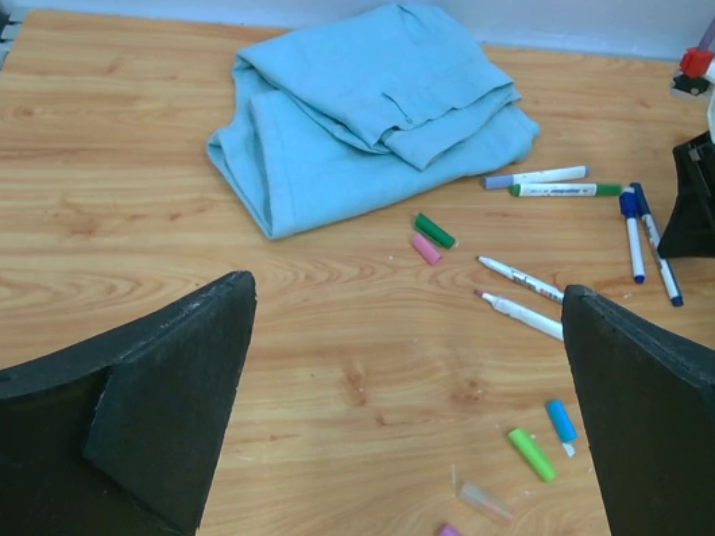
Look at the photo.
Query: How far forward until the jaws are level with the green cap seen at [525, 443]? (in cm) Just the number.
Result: 4.4
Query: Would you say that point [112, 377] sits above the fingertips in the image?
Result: no
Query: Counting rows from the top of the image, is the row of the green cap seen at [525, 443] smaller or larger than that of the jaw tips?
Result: larger
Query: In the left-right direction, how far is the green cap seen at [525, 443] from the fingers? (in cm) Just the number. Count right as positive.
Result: 8.5
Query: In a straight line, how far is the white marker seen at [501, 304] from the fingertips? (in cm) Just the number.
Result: 31.3
